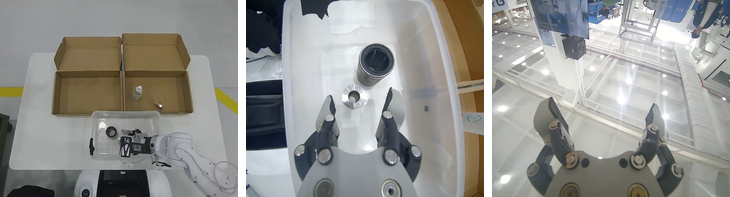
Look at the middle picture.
In the comparison between the black-rimmed cylindrical bearing seen at <375, 64> and the short silver bushing seen at <353, 95>, the closer to the camera is the short silver bushing.
In the comparison between the point at <313, 17> and the point at <264, 79>, the closer to the camera is the point at <313, 17>.
In the comparison between the point at <335, 170> and the point at <336, 113>, the closer to the camera is the point at <335, 170>.
In the comparison between the point at <445, 167> and the point at <341, 148>, the closer to the camera is the point at <445, 167>.
